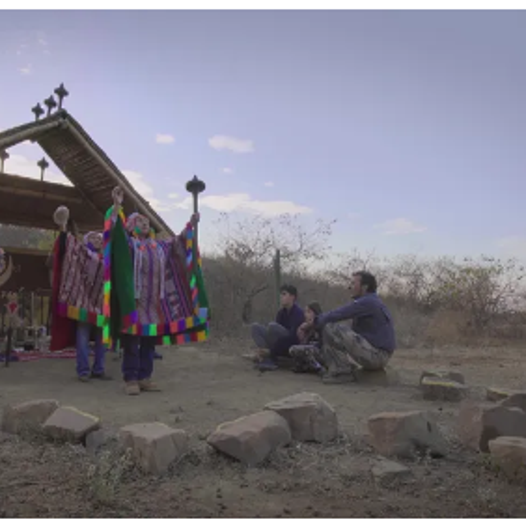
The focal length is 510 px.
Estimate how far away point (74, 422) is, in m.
3.093
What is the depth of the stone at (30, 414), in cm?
333.4
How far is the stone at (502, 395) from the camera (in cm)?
440.6
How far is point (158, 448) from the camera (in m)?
2.650
